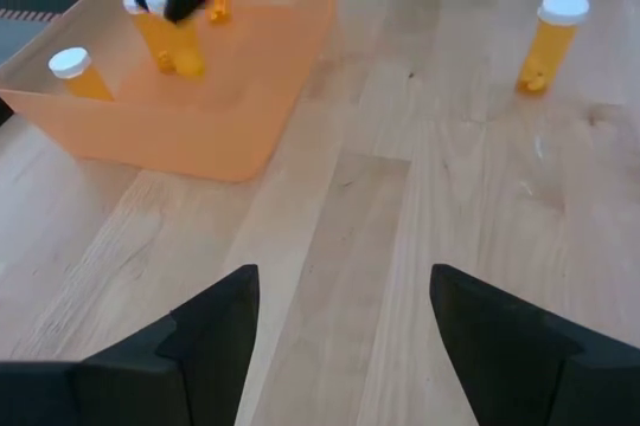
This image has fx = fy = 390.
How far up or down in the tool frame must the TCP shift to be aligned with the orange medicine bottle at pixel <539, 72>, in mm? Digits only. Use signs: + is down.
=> -59
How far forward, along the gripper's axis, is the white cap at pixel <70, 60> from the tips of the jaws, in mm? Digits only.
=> 180
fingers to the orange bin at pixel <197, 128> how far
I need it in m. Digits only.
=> 0.147
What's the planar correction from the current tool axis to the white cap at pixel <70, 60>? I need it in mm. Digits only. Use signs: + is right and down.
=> -174, -67
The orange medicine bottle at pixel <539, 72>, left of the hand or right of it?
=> right
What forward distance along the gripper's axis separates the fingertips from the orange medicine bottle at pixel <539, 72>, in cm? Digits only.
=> 19.1
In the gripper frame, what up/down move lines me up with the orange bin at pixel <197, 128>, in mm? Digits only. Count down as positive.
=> -29
